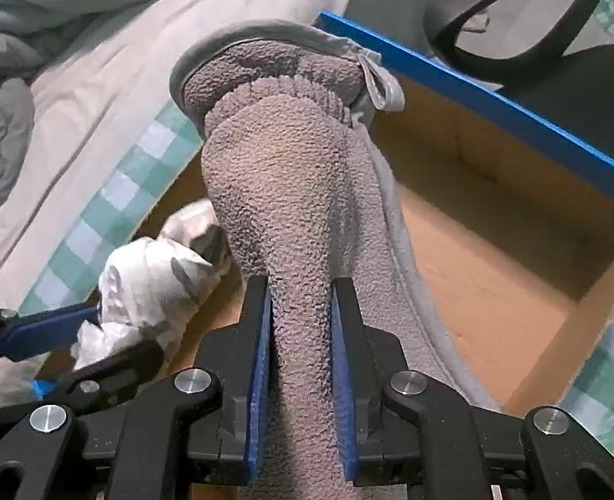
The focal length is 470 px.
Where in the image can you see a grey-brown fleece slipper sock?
(293,217)

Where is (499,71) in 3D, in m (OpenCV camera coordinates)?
(0.253, -0.225, 0.542)

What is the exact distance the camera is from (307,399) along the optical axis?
0.112 metres

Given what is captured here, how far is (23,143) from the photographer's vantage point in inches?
34.69

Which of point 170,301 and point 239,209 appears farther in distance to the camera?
point 170,301

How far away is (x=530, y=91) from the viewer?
527mm

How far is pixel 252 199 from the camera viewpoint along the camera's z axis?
0.122m

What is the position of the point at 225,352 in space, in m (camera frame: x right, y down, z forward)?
(-0.016, 0.021, 0.091)

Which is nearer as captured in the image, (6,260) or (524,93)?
(524,93)

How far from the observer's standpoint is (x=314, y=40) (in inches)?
5.30

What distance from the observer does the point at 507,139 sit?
0.761ft

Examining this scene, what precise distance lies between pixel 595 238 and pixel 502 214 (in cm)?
6.9

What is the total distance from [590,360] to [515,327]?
0.187ft

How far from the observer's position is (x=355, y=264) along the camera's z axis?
5.13 inches

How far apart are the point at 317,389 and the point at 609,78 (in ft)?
1.992

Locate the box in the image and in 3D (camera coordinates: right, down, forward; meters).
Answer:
(514, 260), at (0.136, 0.010, 0.287)

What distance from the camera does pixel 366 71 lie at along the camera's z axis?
0.141 m

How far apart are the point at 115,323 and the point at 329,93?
0.414ft
